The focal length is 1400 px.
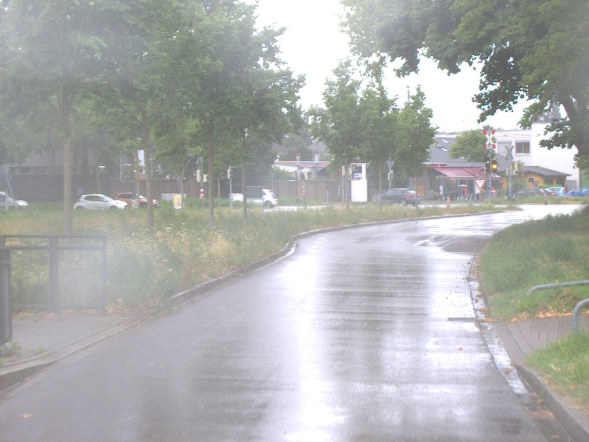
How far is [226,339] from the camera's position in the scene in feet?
47.7

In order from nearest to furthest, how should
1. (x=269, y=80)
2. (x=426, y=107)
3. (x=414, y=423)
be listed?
(x=414, y=423)
(x=269, y=80)
(x=426, y=107)

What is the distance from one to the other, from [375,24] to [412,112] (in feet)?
93.3

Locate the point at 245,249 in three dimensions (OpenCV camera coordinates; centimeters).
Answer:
(-86, 50, 2443)

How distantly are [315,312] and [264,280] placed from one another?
5.35 m

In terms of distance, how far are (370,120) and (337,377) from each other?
160 ft

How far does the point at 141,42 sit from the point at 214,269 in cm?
384

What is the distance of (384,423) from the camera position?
9391mm

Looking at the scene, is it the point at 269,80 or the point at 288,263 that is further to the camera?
the point at 269,80

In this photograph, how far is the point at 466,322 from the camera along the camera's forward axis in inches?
670

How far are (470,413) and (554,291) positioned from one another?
7.76 metres

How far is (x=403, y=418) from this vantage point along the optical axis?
9606 millimetres

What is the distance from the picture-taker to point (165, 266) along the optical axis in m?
19.2

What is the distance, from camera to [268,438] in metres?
8.81

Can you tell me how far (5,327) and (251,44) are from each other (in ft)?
69.0

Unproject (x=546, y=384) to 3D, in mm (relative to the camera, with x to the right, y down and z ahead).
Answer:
(1938, 1251, 10810)

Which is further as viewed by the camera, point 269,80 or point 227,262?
point 269,80

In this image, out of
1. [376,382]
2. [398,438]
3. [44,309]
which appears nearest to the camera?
[398,438]

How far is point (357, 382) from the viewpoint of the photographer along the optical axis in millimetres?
11381

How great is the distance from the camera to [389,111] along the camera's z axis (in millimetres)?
59273

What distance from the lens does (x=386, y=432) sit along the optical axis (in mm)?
8979

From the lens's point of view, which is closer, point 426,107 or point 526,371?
point 526,371

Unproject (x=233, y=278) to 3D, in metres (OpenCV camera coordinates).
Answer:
(-0.96, 0.92, 22.25)
